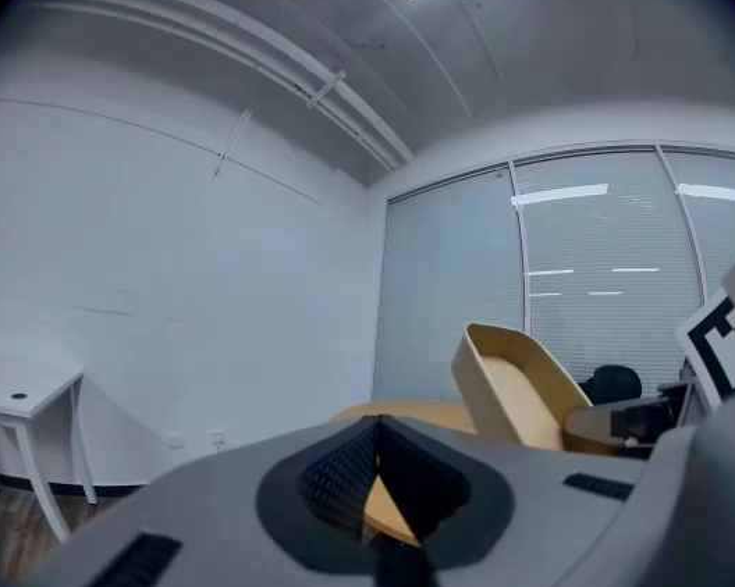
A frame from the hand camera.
**Question:** Where along the depth axis is the point at (341, 383), counting from the camera?
**Answer:** approximately 1.53 metres

**Question:** Checking: how far is the point at (336, 206) from the point at (439, 130)?
**Answer:** approximately 1.15 metres

**Question:** For this image, is the camera closer to the point at (439, 130) or not, when compared with the point at (276, 173)?
**Answer:** no

**Question:** Estimate depth: the point at (336, 206).
**Answer:** approximately 1.67 metres

**Question:** Report the point-to-point distance between the point at (302, 226) and the point at (543, 324).
**Answer:** approximately 1.62 metres

**Question:** Along the optical axis, what's the offset from the point at (543, 324) to the point at (302, 226)?
**Answer:** approximately 0.53 metres

**Question:** What's the range from the camera to the point at (290, 217)?
**Answer:** approximately 1.38 metres

